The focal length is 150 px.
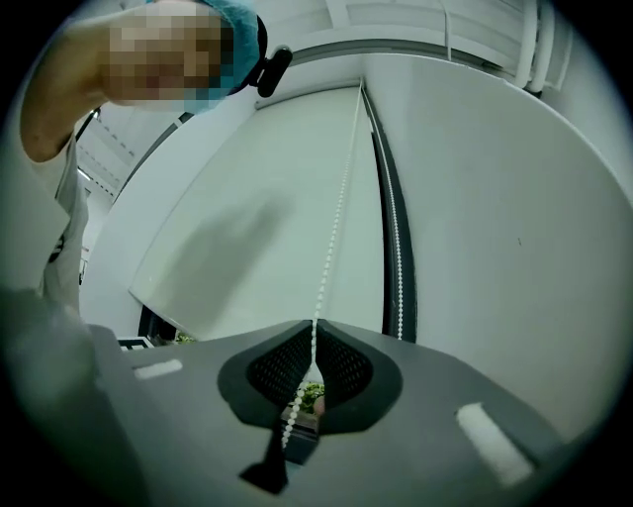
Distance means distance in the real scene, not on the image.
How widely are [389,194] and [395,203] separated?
27 mm

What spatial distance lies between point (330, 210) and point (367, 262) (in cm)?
13.4

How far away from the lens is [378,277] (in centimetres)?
25.1

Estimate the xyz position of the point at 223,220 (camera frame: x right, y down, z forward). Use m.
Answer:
(-0.261, -0.081, 0.366)

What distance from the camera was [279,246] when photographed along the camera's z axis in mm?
300

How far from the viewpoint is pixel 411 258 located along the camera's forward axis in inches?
8.55

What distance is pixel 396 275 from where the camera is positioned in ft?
0.707

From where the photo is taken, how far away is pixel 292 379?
0.075 metres

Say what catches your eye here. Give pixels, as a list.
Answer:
- chain (336, 228)

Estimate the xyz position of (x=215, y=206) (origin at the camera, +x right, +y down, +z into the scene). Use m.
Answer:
(-0.320, -0.135, 0.402)

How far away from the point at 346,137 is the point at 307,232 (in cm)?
37.5

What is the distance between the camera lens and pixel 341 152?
1.274 ft

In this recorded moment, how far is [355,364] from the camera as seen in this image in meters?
0.062

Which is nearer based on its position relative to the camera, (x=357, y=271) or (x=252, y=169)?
(x=357, y=271)

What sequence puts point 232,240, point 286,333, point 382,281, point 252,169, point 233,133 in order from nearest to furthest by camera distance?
1. point 286,333
2. point 382,281
3. point 232,240
4. point 252,169
5. point 233,133

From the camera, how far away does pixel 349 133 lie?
430mm

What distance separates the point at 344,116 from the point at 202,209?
65.8 centimetres

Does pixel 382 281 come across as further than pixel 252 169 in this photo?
No
